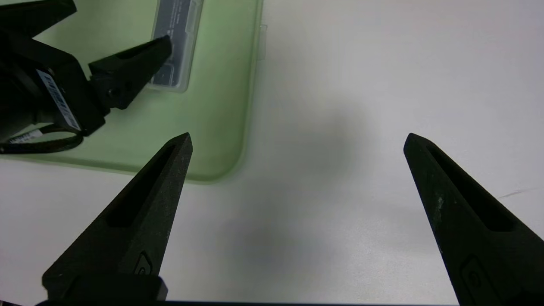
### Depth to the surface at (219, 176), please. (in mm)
It's 239 mm away.

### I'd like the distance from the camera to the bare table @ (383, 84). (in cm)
The bare table @ (383, 84) sits about 21.9 cm away.

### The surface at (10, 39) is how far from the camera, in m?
About 0.149 m.

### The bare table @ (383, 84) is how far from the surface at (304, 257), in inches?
It comes to 5.9 in.

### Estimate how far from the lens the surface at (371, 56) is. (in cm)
Looks like 22.2 cm.

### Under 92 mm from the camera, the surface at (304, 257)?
No.

